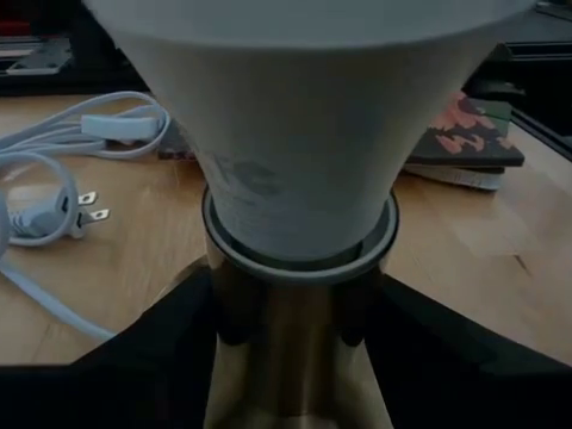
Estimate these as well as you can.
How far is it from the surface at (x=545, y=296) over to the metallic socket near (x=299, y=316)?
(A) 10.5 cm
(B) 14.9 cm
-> (B) 14.9 cm
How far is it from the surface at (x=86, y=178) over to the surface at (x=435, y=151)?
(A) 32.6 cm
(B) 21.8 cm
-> (B) 21.8 cm
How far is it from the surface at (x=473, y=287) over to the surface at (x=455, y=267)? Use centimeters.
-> 1.3 cm
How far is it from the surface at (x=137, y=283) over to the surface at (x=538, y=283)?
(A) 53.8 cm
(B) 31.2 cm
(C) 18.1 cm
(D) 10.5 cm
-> (C) 18.1 cm
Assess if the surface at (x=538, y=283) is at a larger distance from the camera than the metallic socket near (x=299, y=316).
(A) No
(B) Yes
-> (B) Yes
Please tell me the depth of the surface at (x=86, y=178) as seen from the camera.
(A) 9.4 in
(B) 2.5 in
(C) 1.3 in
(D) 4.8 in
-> (A) 9.4 in
